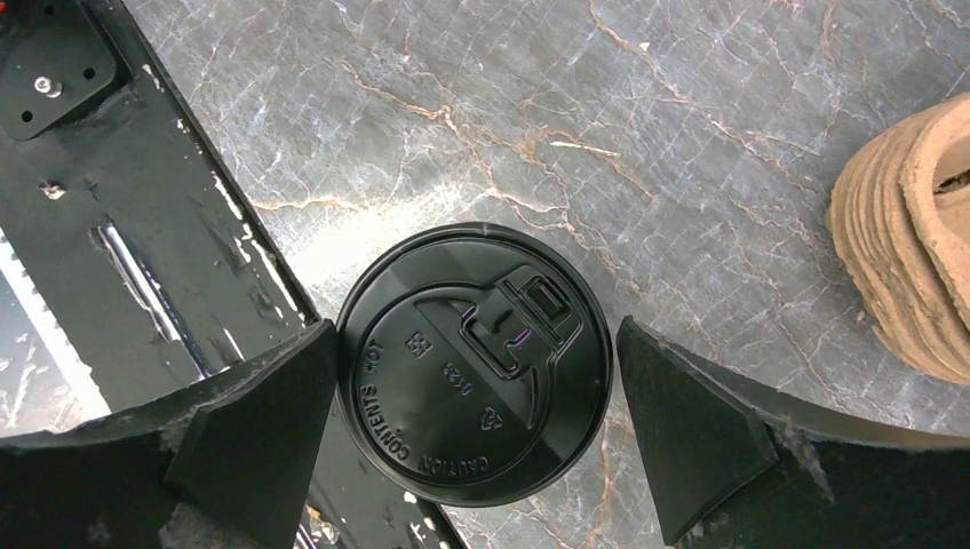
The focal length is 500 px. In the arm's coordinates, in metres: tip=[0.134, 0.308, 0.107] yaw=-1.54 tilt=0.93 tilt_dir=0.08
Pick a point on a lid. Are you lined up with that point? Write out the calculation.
Lid: pixel (476, 372)
Going straight down, the gripper lands at: (477, 331)
Error right in the picture: about 0.000 m
Error up in the picture: about -0.012 m
Picture right, in the arm's axes = (cos(yaw), sin(yaw)) = (cos(-1.54), sin(-1.54)) = (0.031, -1.000)
Picture up, in the arm's axes = (-sin(yaw), cos(yaw)) = (1.000, 0.031)
Move = error right * picture right + error up * picture up = 0.000 * (0.031, -1.000) + (-0.012) * (1.000, 0.031) = (-0.012, 0.000) m
Goal = tip + move = (0.134, 0.308) + (-0.012, 0.000) = (0.122, 0.308) m
Distance to move = sqrt((-0.012)^2 + 0.000^2) = 0.012 m
Lined up (within 0.02 m)? 0.012 < 0.02, so yes
